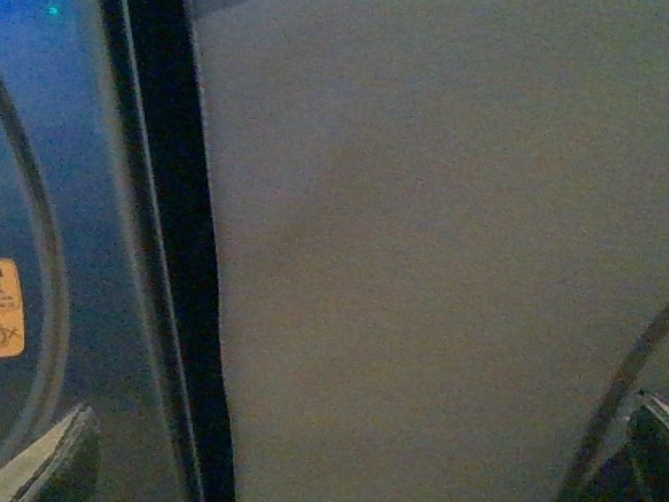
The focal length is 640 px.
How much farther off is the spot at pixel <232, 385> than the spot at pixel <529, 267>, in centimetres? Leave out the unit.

5.7

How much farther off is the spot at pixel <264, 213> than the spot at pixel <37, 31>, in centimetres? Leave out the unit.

6.0

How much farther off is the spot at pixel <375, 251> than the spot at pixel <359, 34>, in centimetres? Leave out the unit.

5.1

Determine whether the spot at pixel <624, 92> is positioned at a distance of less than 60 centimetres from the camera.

yes

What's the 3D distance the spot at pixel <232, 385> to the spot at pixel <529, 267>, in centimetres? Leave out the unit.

18.4

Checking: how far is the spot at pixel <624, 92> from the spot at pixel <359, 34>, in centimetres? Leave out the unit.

11.7

